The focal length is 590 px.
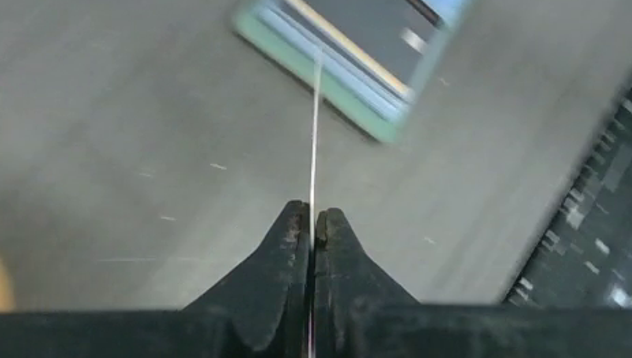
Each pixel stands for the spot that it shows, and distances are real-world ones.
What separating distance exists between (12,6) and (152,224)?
11.6cm

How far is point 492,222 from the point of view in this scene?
13.77 inches

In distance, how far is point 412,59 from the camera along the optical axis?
1.045 ft

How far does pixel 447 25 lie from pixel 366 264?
0.885 ft

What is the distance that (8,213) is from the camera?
0.25m

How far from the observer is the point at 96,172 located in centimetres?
26.6

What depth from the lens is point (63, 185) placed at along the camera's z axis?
261 millimetres

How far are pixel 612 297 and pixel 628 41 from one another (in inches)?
7.07

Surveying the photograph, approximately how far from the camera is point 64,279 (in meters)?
0.26

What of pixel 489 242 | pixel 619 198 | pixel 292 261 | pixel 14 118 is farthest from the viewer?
pixel 619 198

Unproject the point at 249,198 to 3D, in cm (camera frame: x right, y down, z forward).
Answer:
(-3.3, 0.9, 29.3)

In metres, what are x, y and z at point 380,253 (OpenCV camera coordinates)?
(0.034, 0.039, 0.319)

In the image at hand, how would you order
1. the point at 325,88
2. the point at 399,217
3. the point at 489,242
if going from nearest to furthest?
the point at 325,88
the point at 399,217
the point at 489,242

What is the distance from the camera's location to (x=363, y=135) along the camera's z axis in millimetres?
322

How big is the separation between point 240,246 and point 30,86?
0.12 meters

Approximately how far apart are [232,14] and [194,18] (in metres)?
0.02

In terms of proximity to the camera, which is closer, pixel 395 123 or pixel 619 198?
pixel 395 123

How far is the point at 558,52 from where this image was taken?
1.262 feet

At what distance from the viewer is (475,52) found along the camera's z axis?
357 millimetres

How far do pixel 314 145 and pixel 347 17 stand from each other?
6.9cm

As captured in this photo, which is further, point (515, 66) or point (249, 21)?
point (515, 66)

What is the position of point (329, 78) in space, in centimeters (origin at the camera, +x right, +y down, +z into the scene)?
(0.7, -5.2, 30.4)

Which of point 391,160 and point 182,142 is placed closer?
point 182,142
